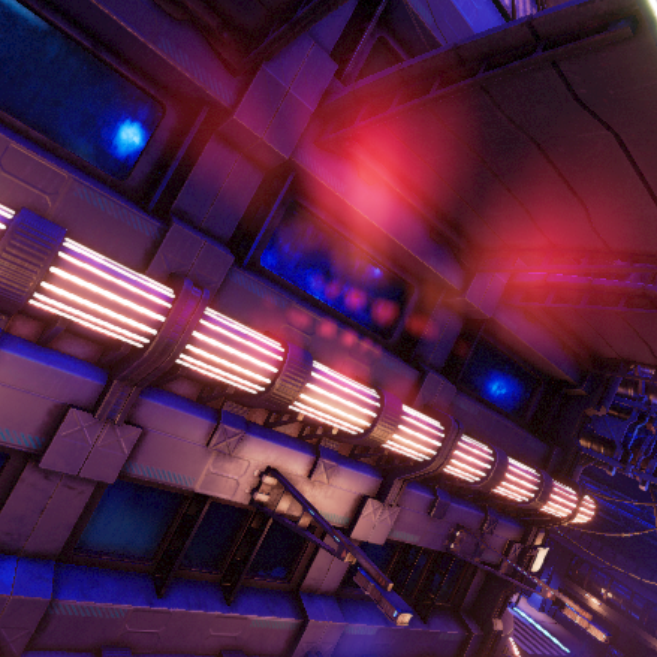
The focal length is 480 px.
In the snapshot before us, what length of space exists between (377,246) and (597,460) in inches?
573

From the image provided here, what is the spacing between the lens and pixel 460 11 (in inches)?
295

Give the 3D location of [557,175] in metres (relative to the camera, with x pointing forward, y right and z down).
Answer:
(5.50, 2.71, -1.81)

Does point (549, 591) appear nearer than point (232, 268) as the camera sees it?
No

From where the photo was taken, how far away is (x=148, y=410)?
6.26m

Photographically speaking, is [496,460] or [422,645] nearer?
[496,460]

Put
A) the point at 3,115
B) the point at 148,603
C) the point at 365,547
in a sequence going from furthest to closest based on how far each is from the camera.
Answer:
1. the point at 365,547
2. the point at 148,603
3. the point at 3,115

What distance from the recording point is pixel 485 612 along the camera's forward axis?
11.4 metres

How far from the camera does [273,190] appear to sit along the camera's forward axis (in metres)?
7.00

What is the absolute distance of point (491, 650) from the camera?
36.7ft

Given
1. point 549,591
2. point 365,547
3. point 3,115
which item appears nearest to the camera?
point 3,115

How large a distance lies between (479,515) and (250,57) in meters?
9.66

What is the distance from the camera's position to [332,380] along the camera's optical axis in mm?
6653

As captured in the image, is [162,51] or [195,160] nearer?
[162,51]

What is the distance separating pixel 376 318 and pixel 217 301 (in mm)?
3305

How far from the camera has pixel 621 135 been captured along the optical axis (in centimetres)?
436

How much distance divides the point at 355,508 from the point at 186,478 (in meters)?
3.18

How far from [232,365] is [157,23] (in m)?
3.97

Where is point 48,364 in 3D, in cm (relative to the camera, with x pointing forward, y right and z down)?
(559, -315, 40)

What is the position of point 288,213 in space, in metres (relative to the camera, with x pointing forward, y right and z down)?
(7.46, -0.61, -1.80)

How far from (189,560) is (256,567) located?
1282 millimetres

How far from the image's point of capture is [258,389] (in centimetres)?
620

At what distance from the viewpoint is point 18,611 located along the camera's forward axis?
230 inches
